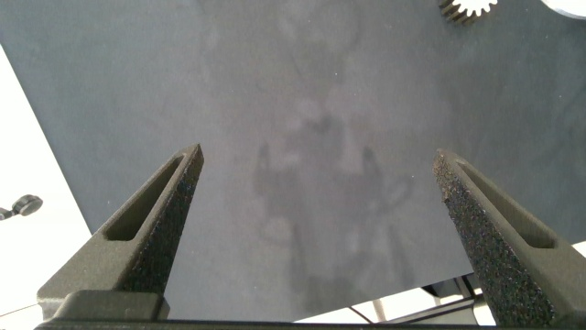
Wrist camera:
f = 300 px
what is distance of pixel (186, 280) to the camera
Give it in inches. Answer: About 13.4 in.
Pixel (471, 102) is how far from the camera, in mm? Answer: The depth is 296 mm.
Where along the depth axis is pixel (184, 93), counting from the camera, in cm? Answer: Looks like 30.8 cm.
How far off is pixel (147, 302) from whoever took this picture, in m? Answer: 0.062 m, roughly.
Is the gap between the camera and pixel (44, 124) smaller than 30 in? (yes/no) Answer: Yes.
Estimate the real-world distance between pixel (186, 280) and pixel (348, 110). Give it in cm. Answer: About 26.4 cm.
